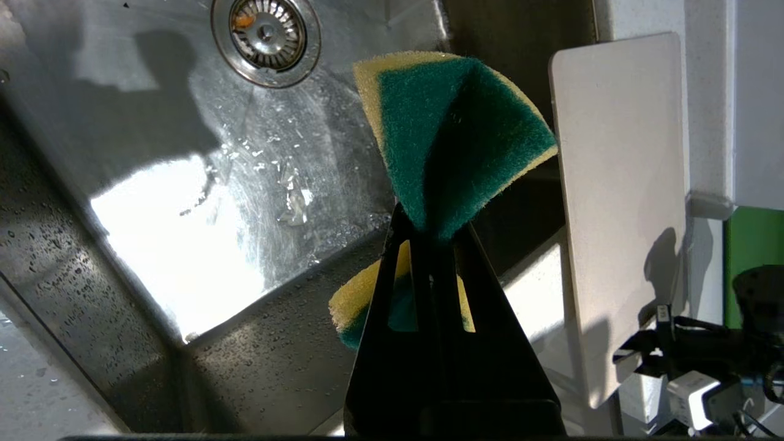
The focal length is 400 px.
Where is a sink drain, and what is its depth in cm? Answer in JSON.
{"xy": [265, 29], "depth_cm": 42.5}
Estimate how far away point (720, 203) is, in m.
0.541
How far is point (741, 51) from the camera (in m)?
0.451
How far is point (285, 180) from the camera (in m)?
0.453
